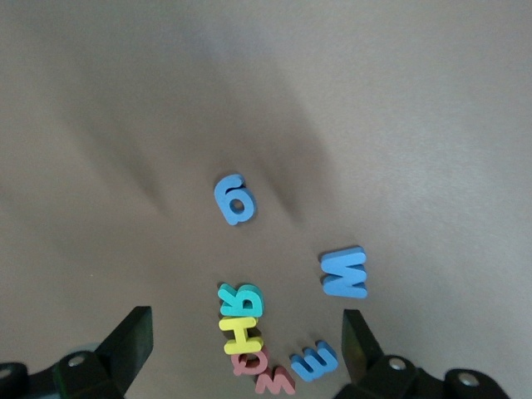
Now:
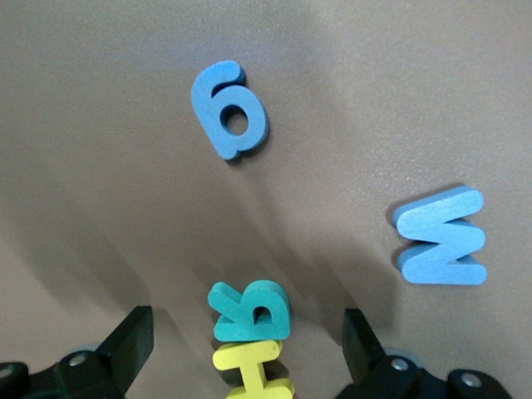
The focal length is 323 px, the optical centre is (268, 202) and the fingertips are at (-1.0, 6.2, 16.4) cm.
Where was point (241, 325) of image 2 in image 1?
[235, 308]
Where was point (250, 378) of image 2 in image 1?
[239, 335]
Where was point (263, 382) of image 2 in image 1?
[246, 338]
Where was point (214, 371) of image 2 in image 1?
[219, 330]
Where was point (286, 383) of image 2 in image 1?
[258, 339]
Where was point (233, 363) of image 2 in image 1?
[230, 327]
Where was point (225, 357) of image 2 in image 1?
[226, 324]
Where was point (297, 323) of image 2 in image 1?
[266, 309]
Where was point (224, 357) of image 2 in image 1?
[225, 323]
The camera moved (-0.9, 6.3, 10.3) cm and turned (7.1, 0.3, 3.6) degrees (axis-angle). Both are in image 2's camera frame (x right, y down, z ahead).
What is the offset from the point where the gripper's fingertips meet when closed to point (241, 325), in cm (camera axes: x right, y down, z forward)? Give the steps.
In image 1: (235, 308)
Lens distortion: small
Corrected for the turn = (235, 308) rotated by (-7.1, -0.3, -3.6) degrees = (240, 357)
Parallax in y = 357 - 325 = 32 px
Pixels from centre = 357 - 202 = 155 px
Depth = (focal length * move down - pixels from centre * move ahead) / parallax = (323 * 6.3 - 155 * 10.3) / 32 = (2034.9 - 1596.5) / 32 = 438.4 / 32 = 13.7 cm
Right of the camera = (x - centre x) * depth / focal length = (241 - 268) * 13.7 / 323 = -1.1 cm
Down from the camera = (y - centre y) * depth / focal length = (325 - 202) * 13.7 / 323 = 5.2 cm
From the fingertips = (right, down, depth) - fingertips = (-1.1, 5.2, 13.7) - (-1.0, 6.2, 16.4) = (-0.1, -1.0, -2.7) cm
Between the fingers? maybe
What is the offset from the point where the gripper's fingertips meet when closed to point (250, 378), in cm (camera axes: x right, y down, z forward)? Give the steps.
In image 1: (239, 335)
Lens distortion: small, but the point shifts too little to triangulate reliably
Depth: about 14.4 cm
Right of the camera = (x - centre x) * depth / focal length = (250 - 268) * 14.4 / 323 = -0.8 cm
Down from the camera = (y - centre y) * depth / focal length = (378 - 202) * 14.4 / 323 = 7.8 cm
From the fingertips = (right, down, depth) - fingertips = (-0.8, 7.8, 14.4) - (-1.0, 6.2, 16.4) = (0.2, 1.6, -2.0) cm
Between the fingers? maybe
